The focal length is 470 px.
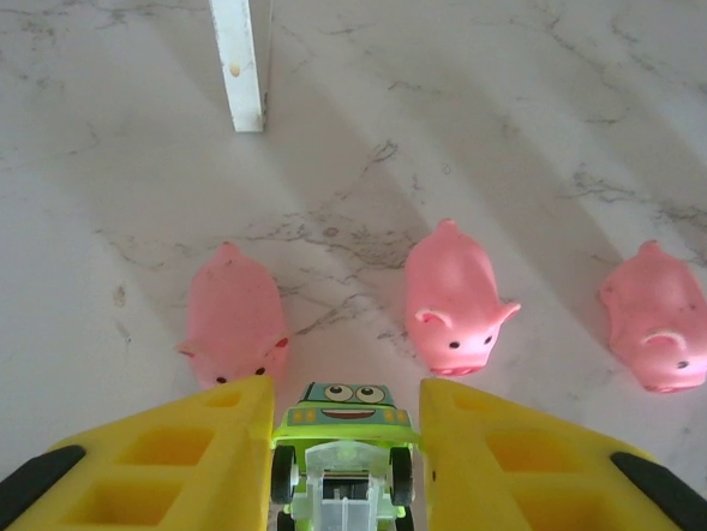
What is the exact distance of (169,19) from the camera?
0.21 metres

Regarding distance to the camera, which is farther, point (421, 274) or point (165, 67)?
point (165, 67)

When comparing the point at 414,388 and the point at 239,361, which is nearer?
the point at 239,361

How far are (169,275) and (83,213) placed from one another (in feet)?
0.14

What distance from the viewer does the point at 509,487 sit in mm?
58

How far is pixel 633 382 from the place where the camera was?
0.556 ft

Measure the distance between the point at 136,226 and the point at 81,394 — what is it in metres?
0.06

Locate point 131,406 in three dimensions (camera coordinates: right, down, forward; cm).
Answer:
(-7.1, 4.5, 14.9)

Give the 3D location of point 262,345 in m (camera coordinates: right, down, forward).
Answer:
(-0.026, 0.023, 0.135)

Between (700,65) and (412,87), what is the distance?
15.3 centimetres

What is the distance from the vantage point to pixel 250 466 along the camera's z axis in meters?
0.08

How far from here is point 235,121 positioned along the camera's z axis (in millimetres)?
182

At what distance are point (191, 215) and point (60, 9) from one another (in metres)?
0.13

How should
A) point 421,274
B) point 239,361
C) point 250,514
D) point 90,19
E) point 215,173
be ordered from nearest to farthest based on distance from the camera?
1. point 250,514
2. point 239,361
3. point 421,274
4. point 215,173
5. point 90,19

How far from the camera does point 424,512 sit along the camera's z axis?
146 millimetres

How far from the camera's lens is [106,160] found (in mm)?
182

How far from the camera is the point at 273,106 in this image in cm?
20.0

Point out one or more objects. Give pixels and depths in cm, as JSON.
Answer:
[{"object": "green truck", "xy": [342, 467], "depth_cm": 8.9}]
